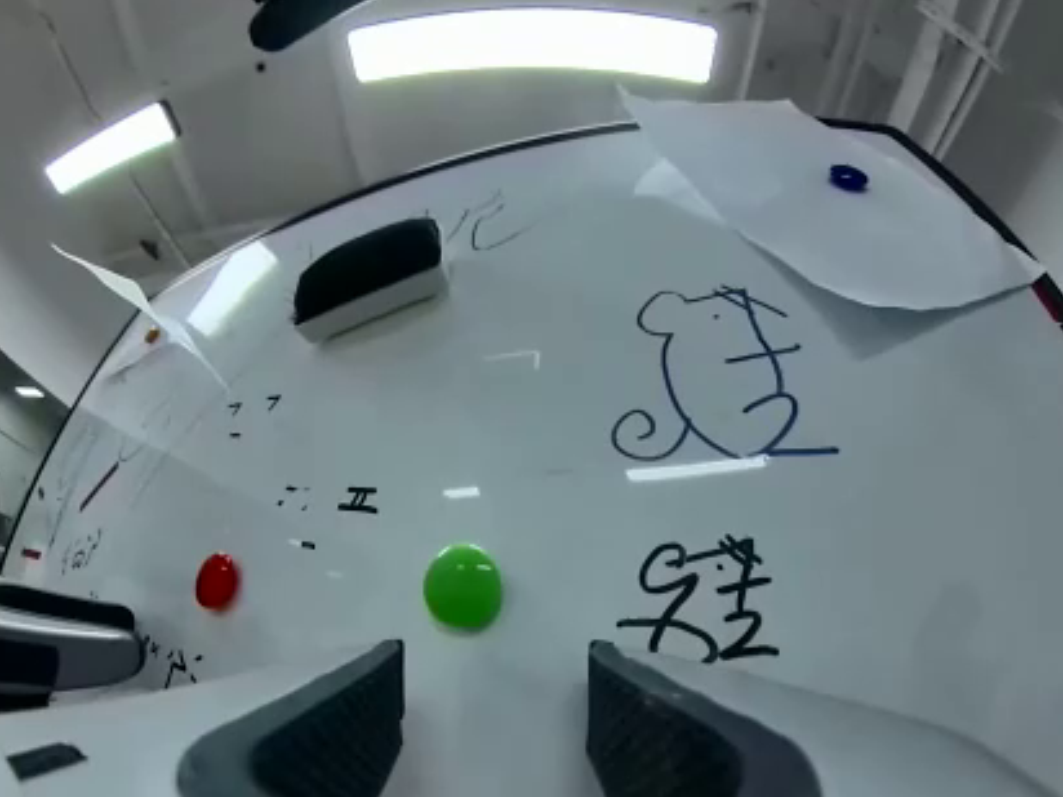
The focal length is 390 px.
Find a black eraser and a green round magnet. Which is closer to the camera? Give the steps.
Black eraser: at (367, 272), depth ≈ 22.8 cm
Green round magnet: at (463, 591), depth ≈ 13.4 cm
Comparison: 13.4 < 22.8
Closer: green round magnet
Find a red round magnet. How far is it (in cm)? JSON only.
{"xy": [215, 579], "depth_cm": 17.0}
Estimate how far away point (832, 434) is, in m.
0.124
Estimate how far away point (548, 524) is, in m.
0.144
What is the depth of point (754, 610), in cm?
10.7
